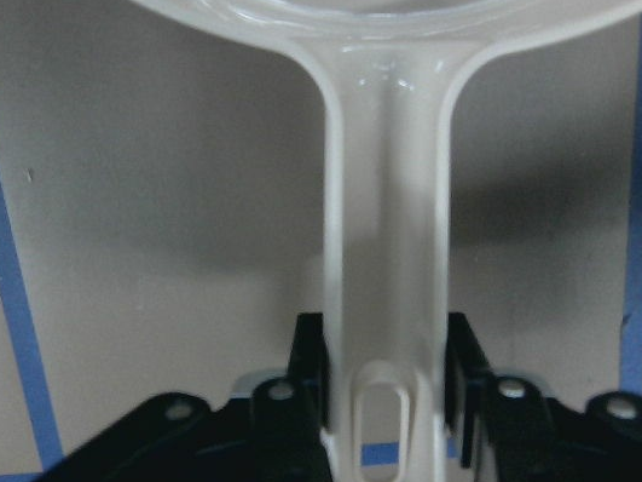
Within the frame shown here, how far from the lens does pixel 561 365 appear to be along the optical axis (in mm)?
219

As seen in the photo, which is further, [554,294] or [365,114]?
[554,294]

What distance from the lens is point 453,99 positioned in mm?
144

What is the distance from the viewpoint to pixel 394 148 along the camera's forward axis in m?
0.15

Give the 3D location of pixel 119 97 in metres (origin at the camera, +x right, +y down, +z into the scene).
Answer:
(-0.072, -0.051, 0.200)

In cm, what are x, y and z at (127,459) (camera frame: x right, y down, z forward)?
(-3.1, 3.4, 9.0)

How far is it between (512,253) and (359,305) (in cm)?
9.0

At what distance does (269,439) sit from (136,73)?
15.1 centimetres

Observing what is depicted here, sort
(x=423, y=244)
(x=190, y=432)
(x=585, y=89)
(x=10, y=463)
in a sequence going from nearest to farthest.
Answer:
1. (x=190, y=432)
2. (x=423, y=244)
3. (x=585, y=89)
4. (x=10, y=463)

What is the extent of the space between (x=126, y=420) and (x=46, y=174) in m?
0.14

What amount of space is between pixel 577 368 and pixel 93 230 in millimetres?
193

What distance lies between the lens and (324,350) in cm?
13.8

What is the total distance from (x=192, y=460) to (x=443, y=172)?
90mm

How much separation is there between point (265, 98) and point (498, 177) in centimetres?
9.1

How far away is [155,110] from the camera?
0.20 meters

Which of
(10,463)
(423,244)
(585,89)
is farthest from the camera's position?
(10,463)

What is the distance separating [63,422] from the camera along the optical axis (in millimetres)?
222

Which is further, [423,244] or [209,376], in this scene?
[209,376]

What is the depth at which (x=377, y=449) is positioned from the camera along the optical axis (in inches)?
8.12

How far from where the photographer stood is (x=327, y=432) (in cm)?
14.4

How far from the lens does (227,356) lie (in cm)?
21.7

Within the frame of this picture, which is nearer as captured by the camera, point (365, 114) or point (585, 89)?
point (365, 114)

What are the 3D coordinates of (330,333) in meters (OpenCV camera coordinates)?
(0.002, 0.023, 0.142)
